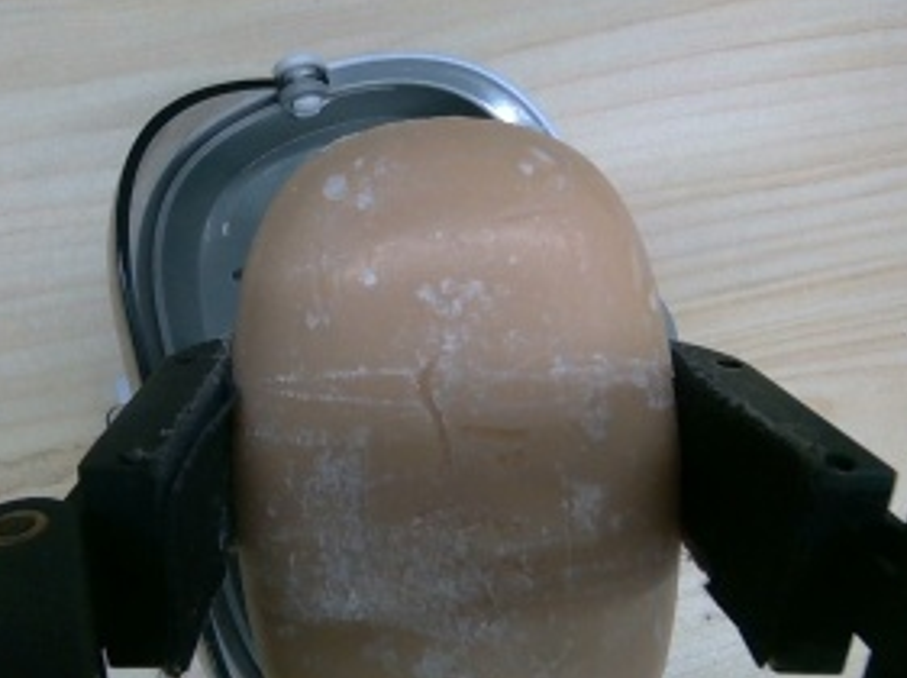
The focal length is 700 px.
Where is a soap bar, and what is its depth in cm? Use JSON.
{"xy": [456, 437], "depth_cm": 7.8}
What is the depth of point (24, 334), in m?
0.164
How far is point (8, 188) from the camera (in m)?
0.167
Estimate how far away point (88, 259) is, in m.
0.167
